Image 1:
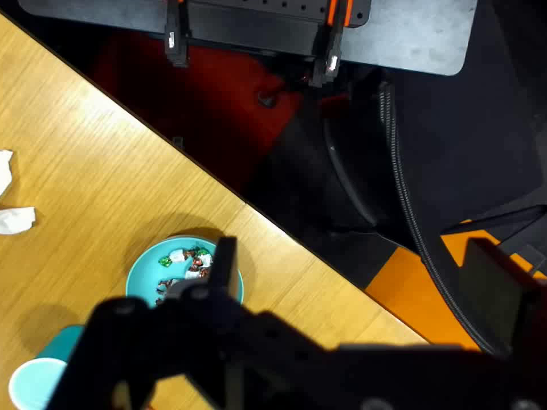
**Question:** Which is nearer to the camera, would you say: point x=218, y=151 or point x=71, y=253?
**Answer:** Point x=71, y=253.

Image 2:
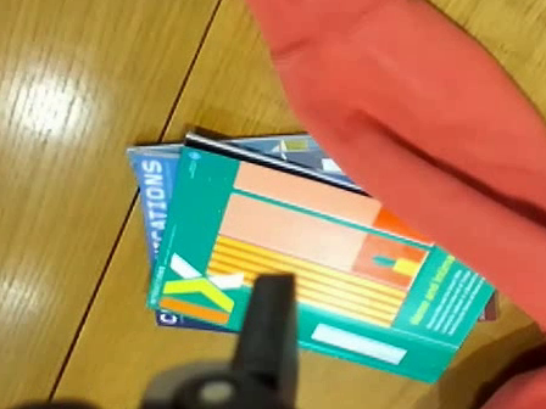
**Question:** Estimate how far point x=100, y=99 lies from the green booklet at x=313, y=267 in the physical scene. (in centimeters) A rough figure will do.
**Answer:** 22 cm.

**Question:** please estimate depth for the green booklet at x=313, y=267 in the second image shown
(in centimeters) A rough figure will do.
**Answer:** 75 cm.

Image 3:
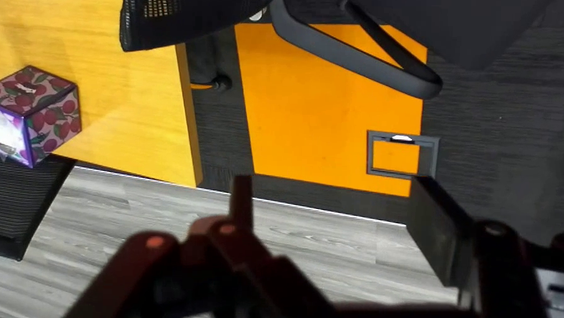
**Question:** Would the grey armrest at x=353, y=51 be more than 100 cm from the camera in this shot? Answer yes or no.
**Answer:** No.

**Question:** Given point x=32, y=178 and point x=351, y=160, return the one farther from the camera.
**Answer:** Point x=351, y=160.

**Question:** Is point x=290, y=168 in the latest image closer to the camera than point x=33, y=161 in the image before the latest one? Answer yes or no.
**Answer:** No.

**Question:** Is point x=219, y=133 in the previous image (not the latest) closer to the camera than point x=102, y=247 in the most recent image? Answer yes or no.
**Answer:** Yes.

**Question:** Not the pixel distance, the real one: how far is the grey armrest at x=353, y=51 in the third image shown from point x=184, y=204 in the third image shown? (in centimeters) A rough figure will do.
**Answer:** 145 cm.

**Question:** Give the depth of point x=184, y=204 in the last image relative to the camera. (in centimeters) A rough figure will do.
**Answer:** 203 cm.

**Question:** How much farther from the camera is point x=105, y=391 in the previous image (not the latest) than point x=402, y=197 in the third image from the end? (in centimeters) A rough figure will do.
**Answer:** 40 cm.

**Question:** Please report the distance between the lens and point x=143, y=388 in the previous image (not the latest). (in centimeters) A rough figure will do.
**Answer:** 93 cm.

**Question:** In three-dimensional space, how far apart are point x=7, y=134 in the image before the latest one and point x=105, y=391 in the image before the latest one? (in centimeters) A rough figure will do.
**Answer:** 33 cm.

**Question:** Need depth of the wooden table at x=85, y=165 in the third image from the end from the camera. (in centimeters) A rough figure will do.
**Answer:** 60 cm.

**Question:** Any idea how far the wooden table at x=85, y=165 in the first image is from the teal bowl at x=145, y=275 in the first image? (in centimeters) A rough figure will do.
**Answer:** 18 cm.

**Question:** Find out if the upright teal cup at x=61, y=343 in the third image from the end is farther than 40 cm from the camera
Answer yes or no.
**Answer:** Yes.

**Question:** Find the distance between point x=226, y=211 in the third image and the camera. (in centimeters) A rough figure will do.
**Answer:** 197 cm.

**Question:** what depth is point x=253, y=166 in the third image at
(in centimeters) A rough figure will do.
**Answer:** 183 cm.

